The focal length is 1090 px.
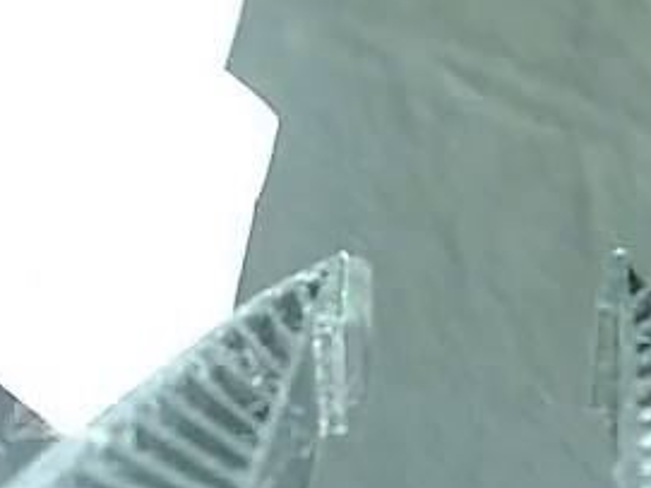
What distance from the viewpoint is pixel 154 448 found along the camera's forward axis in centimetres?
10.3

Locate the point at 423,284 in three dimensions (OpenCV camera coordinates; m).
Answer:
(0.020, 0.008, 0.227)

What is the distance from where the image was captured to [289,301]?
0.414ft

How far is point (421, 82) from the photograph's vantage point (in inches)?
8.86

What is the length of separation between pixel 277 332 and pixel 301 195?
10.9 cm

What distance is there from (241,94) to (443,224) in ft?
0.17

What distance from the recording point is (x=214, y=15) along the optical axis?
22.4cm

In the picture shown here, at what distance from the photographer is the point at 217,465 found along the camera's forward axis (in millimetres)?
102

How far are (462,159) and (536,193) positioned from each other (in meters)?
0.02

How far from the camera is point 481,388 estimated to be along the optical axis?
227 mm

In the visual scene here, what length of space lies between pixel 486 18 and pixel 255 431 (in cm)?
13.9

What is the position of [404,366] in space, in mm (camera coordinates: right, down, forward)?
(16, 25, 228)

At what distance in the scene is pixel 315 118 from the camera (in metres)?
0.23

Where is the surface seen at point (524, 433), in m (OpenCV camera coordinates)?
(0.041, 0.038, 0.227)

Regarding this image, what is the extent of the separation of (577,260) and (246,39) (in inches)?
3.28

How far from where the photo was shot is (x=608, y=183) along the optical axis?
0.730 feet

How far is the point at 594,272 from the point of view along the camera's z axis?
224 millimetres

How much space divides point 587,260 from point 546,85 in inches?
1.46
